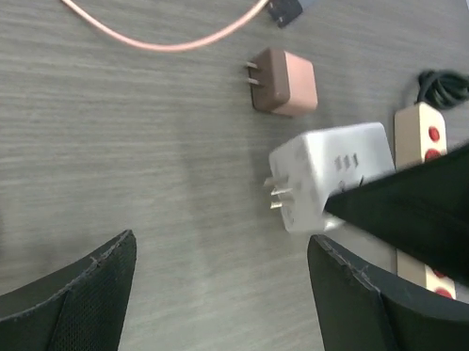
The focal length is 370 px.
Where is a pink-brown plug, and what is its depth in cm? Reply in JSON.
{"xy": [287, 83], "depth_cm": 26.1}
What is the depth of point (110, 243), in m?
0.133
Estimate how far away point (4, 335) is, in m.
0.060
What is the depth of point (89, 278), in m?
0.098
